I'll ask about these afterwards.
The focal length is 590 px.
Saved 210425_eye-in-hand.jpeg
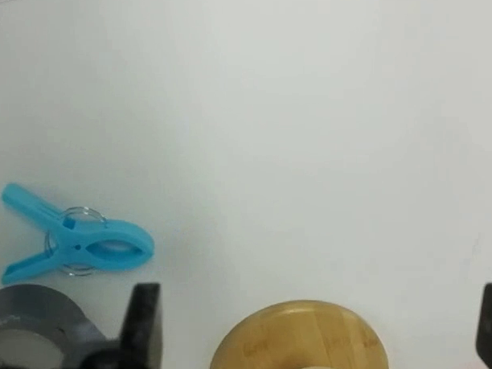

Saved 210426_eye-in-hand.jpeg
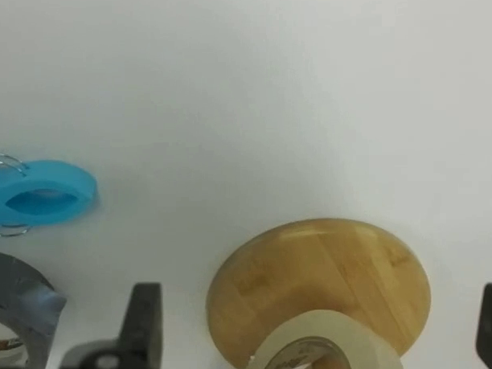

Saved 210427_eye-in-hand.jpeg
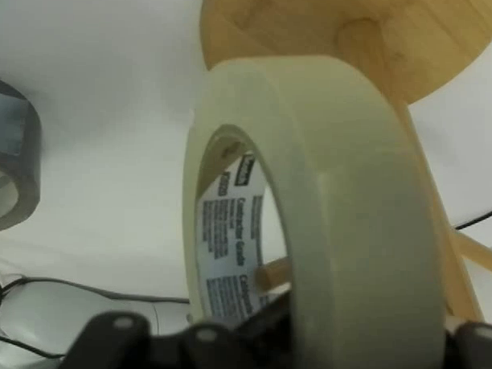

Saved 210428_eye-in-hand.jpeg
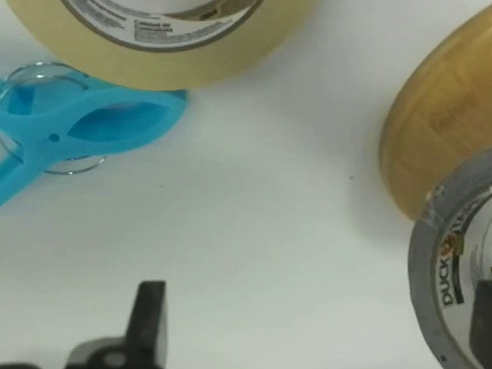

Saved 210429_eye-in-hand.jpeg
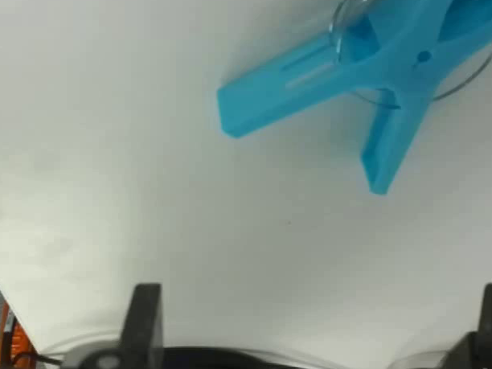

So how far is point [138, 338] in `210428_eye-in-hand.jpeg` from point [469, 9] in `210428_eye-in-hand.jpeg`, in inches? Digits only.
8.5
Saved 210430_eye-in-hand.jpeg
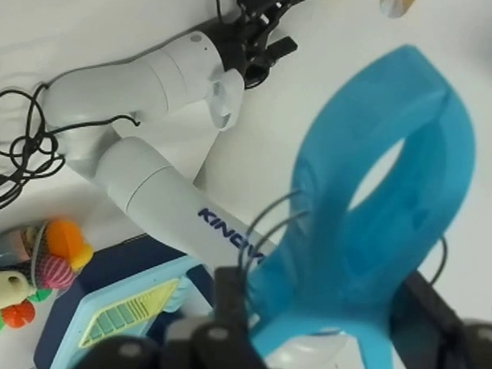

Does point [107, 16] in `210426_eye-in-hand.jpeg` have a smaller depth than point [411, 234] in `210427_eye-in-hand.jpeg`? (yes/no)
no
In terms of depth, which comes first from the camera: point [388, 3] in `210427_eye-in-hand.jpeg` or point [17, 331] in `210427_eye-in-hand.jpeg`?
point [388, 3] in `210427_eye-in-hand.jpeg`
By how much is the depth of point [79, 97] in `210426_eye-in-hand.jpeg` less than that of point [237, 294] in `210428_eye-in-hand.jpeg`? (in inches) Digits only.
2.1
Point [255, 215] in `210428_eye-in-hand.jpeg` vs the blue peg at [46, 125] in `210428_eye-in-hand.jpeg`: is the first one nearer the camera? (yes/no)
no
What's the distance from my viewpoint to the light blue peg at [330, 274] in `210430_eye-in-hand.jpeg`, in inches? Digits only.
5.9
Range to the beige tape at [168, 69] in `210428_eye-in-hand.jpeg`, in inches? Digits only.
9.4
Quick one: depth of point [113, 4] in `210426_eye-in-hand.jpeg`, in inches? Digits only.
12.7
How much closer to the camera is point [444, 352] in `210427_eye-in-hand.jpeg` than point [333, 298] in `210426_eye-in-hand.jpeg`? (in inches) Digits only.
11.6
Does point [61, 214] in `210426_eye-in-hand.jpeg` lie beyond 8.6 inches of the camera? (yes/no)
yes
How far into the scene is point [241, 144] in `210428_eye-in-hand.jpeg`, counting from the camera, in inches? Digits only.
11.9
